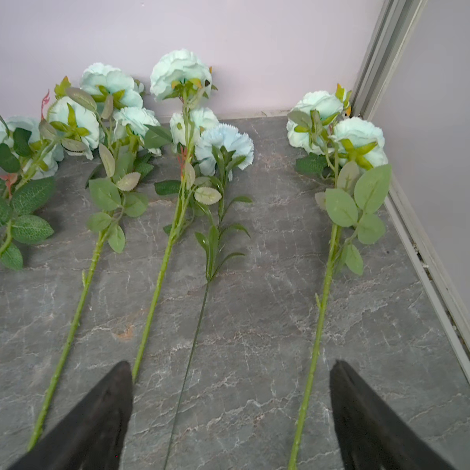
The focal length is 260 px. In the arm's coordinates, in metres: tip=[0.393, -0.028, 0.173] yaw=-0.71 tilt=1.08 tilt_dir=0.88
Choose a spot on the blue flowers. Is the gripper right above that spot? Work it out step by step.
Blue flowers: pixel (181, 75)
Where the gripper would land: (234, 409)
Error right in the picture ≈ -0.063 m
Error up in the picture ≈ 0.313 m
Picture right, in the arm's axes = (cos(yaw), sin(yaw)) = (cos(-0.71), sin(-0.71)) = (0.758, -0.652)
Picture up, in the arm's axes = (-sin(yaw), cos(yaw)) = (0.652, 0.758)
Move = error right × picture right + error up × picture up = -0.063 × (0.758, -0.652) + 0.313 × (0.652, 0.758) = (0.156, 0.278) m
New position = tip + move = (0.393, -0.028) + (0.156, 0.278) = (0.549, 0.250) m
Distance to move = √(0.156² + 0.278²) = 0.319 m
Lined up (within 0.02 m)? 0.319 ≥ 0.02, so no
